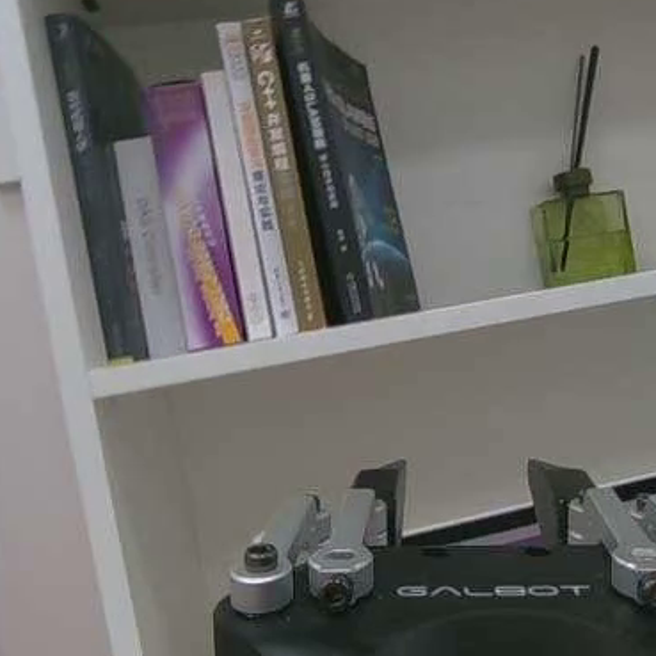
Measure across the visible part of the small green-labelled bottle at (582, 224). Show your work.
True size ≈ 9.7 cm
Edges: (533, 233), (626, 216)
Apparent size = sqrt((626 - 533)^2 + (233 - 216)^2) = 95 px
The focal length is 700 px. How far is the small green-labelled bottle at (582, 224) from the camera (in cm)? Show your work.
Depth = focal length * true size / apparent size = 700 * 9.7 / 95 = 71.5 cm
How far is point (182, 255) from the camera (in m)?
0.52
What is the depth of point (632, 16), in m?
0.77
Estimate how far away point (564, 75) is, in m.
0.76
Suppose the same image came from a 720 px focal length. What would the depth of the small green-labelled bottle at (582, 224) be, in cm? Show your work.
Depth = focal length * true size / apparent size = 720 * 9.7 / 95 = 73.5 cm
